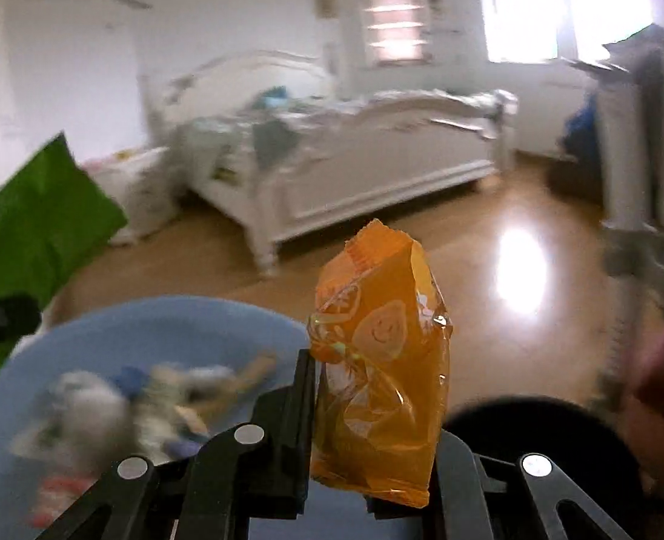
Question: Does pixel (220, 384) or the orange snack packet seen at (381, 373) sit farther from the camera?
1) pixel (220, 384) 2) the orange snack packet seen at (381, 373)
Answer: 1

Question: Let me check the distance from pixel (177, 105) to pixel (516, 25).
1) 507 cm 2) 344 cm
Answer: 2

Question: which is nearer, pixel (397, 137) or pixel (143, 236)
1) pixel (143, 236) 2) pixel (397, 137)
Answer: 2

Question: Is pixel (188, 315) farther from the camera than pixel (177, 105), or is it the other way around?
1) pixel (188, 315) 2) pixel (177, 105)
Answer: 2

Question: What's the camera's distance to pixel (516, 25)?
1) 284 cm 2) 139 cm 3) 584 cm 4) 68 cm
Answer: 1

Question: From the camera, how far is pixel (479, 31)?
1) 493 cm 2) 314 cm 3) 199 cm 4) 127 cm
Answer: 2

